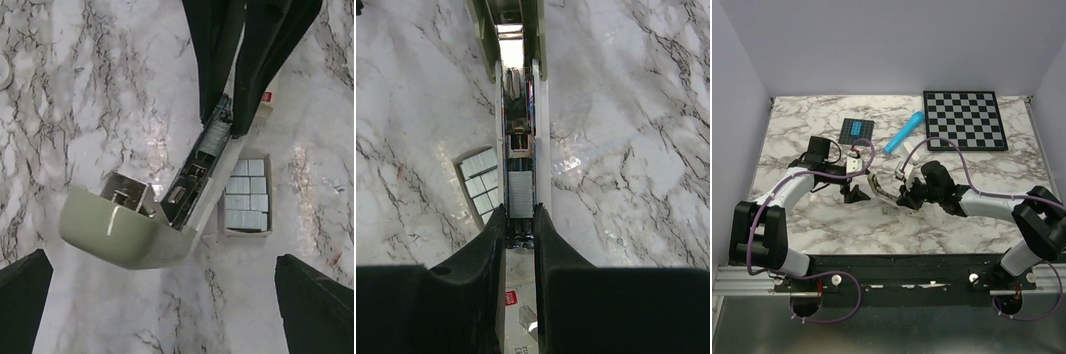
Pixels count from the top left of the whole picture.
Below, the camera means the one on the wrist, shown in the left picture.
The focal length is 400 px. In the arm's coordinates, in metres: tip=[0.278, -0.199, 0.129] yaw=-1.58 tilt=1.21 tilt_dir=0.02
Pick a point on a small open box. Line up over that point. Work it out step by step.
Small open box: at (247, 195)
Where the gripper would land: (183, 303)
Gap right in the picture ≈ 0.043 m
Gap up in the picture ≈ 0.067 m
Picture right, in the arm's axes = (cos(yaw), sin(yaw)) = (cos(-1.58), sin(-1.58)) = (-0.009, -1.000)
Picture up, in the arm's axes = (-sin(yaw), cos(yaw)) = (1.000, -0.009)
Move = gap right × picture right + gap up × picture up = 0.043 × (-0.009, -1.000) + 0.067 × (1.000, -0.009) = (0.067, -0.044) m
New position = tip + move = (0.278, -0.199) + (0.067, -0.044) = (0.345, -0.243) m
Distance to move = √(0.067² + (-0.044)²) = 0.080 m
Already lined up (within 0.02 m)? 0.080 ≥ 0.02, so no
